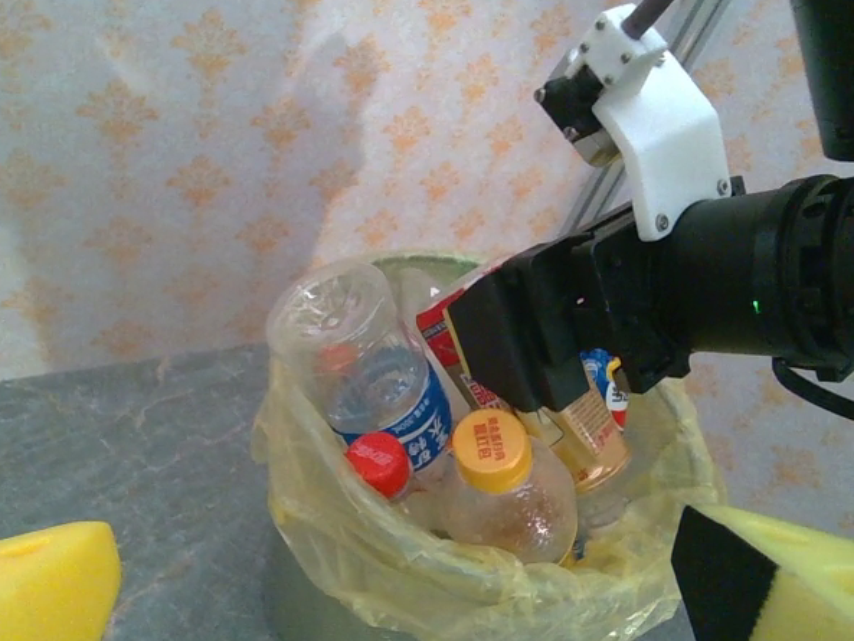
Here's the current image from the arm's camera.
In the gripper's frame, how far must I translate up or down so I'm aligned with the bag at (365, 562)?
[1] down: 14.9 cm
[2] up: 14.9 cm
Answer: [1] down: 14.9 cm
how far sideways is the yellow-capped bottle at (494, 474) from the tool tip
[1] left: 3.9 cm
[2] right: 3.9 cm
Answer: [2] right: 3.9 cm
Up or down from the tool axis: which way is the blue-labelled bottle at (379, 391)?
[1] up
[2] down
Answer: [2] down
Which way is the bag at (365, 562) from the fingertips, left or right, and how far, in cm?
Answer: left: 1.3 cm
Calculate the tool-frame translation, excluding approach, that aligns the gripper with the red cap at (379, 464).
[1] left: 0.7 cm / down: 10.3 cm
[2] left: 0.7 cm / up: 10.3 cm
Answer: [1] left: 0.7 cm / down: 10.3 cm
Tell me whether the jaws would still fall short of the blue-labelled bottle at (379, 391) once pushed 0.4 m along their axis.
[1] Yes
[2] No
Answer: [2] No
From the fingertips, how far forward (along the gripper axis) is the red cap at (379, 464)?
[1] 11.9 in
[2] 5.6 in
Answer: [2] 5.6 in
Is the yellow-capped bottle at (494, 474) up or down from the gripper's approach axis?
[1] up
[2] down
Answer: [2] down
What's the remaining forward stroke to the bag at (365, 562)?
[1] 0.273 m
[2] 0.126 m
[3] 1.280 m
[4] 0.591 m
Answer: [2] 0.126 m
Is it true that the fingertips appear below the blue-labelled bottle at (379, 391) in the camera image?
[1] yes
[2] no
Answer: [1] yes
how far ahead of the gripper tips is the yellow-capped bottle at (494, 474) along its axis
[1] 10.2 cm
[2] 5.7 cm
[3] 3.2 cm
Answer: [1] 10.2 cm
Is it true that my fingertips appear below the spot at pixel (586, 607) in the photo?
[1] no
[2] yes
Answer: [1] no
